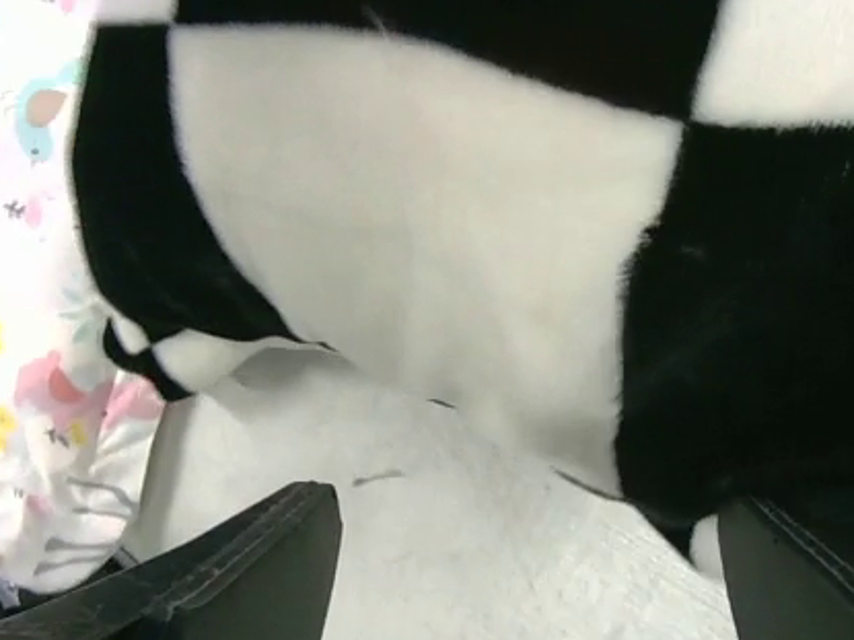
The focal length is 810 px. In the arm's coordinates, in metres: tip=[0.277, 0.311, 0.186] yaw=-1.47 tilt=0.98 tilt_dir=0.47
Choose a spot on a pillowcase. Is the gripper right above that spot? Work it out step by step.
Pillowcase: at (27, 431)
Where the gripper would land: (754, 445)
Gap right in the picture ≈ -0.373 m
Gap up in the picture ≈ 0.002 m
Picture right, in the arm's axes = (cos(yaw), sin(yaw)) = (cos(-1.47), sin(-1.47)) = (0.101, -0.995)
Picture up, in the arm's axes = (-sin(yaw), cos(yaw)) = (0.995, 0.101)
Move = gap right · picture right + gap up · picture up = -0.373 · (0.101, -0.995) + 0.002 · (0.995, 0.101) = (-0.036, 0.371) m
Target = tip + move = (0.277, 0.311) + (-0.036, 0.371) = (0.241, 0.682) m
Distance to move = √((-0.036)² + 0.371²) = 0.373 m
Lined up (within 0.02 m)? 0.373 ≥ 0.02, so no
